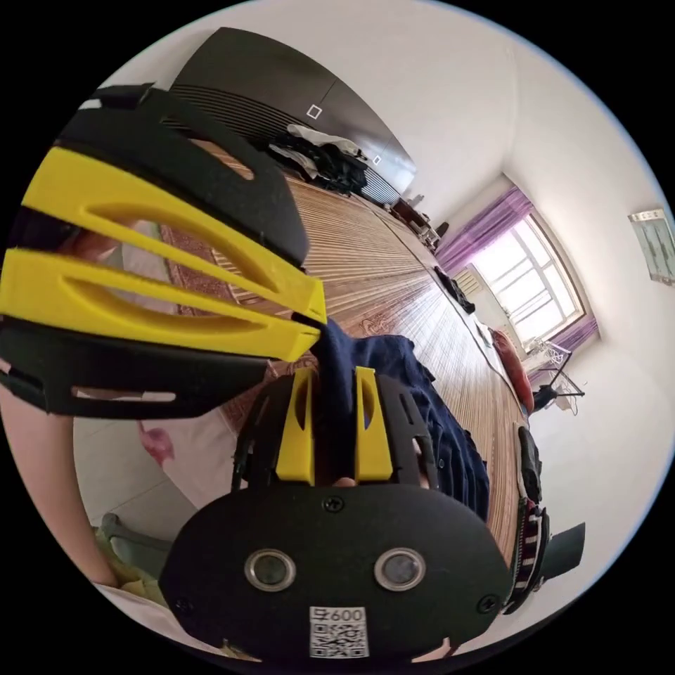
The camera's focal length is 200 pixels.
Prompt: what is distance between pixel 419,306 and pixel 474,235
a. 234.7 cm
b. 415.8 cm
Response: b. 415.8 cm

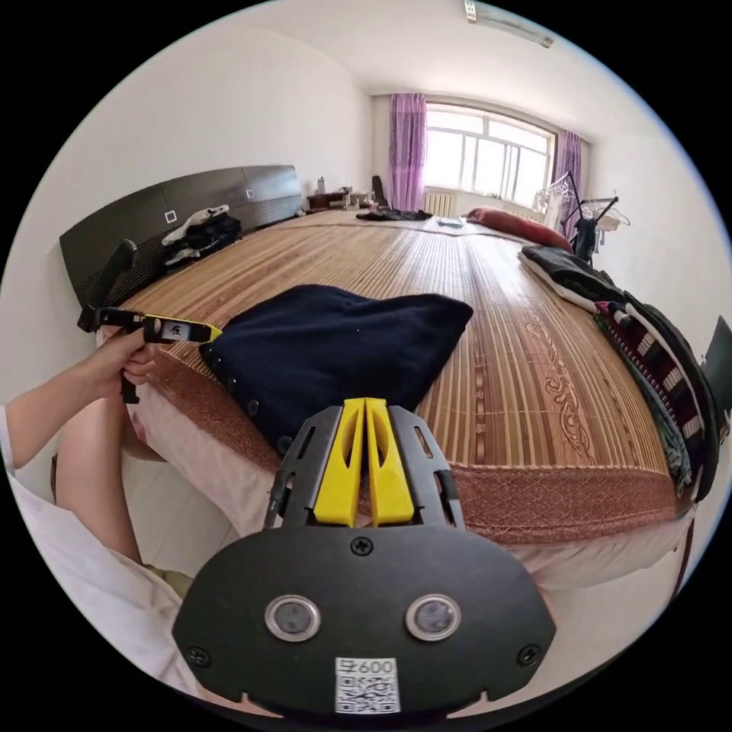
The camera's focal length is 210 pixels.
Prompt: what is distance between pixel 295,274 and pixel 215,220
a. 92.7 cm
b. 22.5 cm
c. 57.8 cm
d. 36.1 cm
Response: a. 92.7 cm

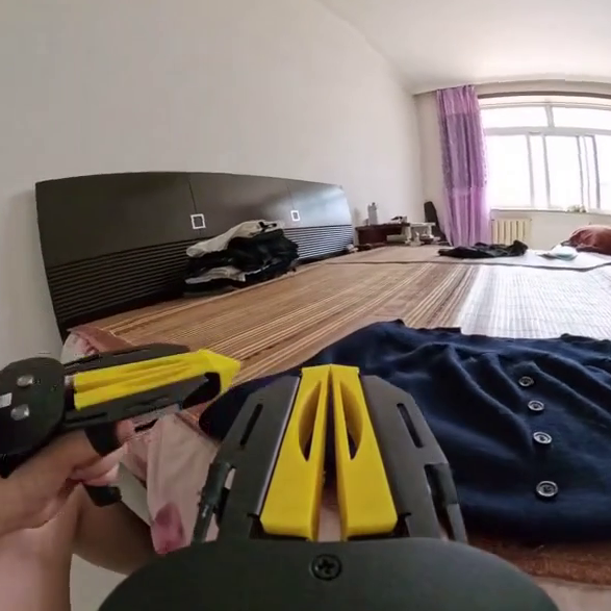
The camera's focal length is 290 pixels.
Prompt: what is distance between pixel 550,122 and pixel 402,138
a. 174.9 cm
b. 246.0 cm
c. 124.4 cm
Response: b. 246.0 cm

